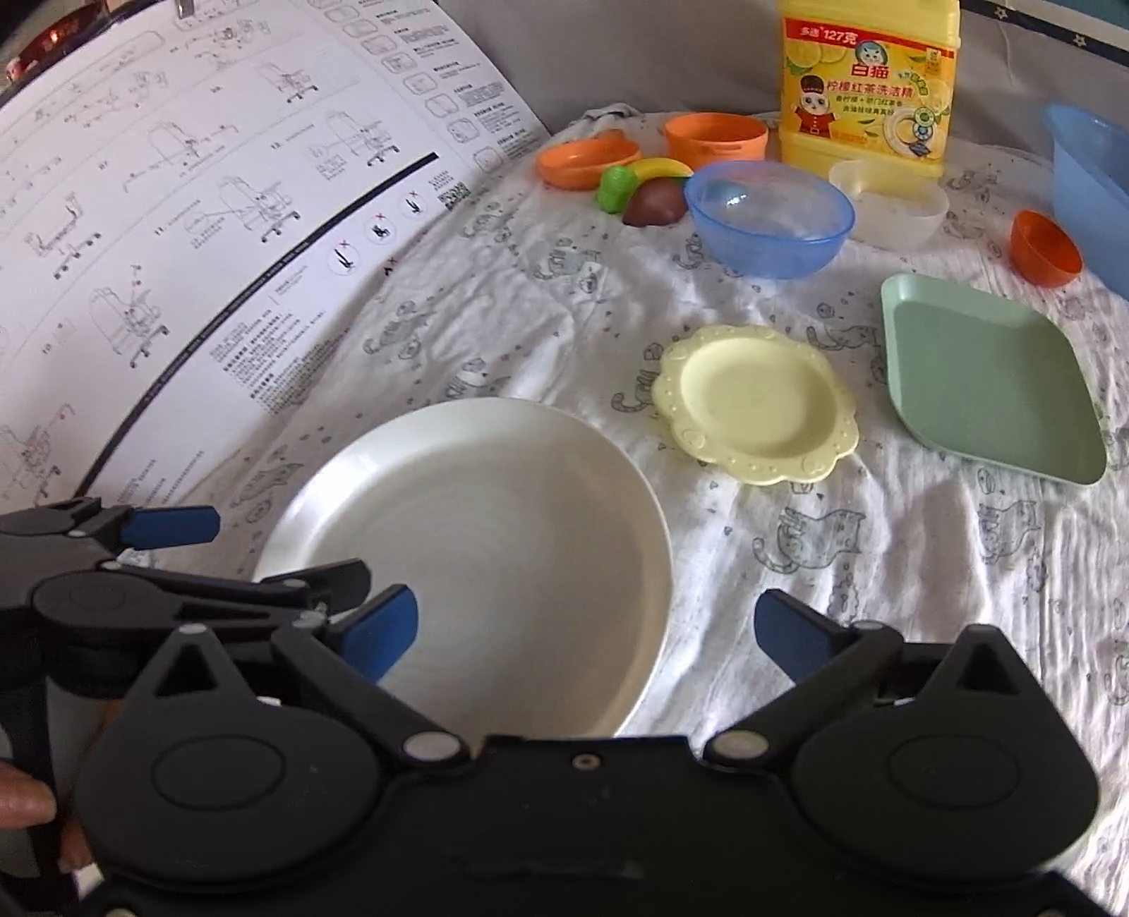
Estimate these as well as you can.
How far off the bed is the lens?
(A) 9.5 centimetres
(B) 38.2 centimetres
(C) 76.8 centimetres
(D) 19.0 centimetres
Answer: (D) 19.0 centimetres
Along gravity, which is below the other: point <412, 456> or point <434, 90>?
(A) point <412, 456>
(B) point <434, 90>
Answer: (A) point <412, 456>
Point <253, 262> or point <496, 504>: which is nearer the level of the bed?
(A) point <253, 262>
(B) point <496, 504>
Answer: (B) point <496, 504>
